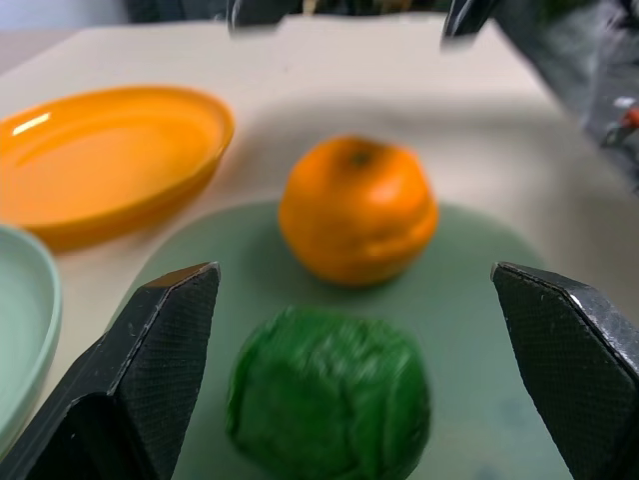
Which one's nearer, point [279, 435] or point [600, 326]? Answer: point [600, 326]
How far does the camera sit from point [155, 246]? Answer: 22.5 centimetres
Of point [610, 394] and point [232, 252], which sits deeper in the scene? Answer: point [232, 252]
How distant is point [334, 364] from point [600, 326]? Answer: 6.1 centimetres
Let me check the distance from point [279, 435] to point [34, 306]. Answer: 15.1 centimetres
What's the camera's distance to point [34, 306]? Answer: 18.5 centimetres
